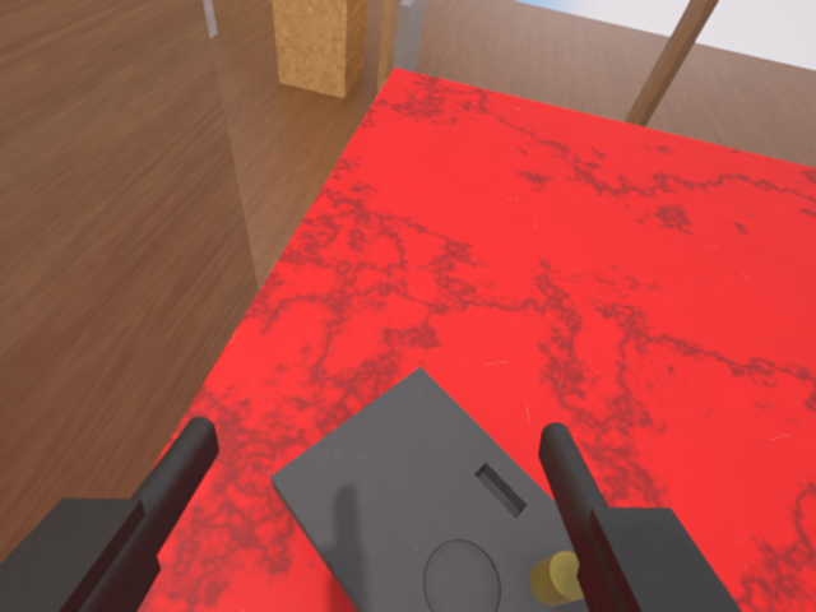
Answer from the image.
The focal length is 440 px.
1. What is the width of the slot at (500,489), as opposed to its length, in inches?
~0.5 inches
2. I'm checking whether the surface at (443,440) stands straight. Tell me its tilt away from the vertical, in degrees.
~90 deg
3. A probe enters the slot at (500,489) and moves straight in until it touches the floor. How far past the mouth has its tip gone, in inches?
~0.5 inches
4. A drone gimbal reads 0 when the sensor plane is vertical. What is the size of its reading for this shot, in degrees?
~50 deg
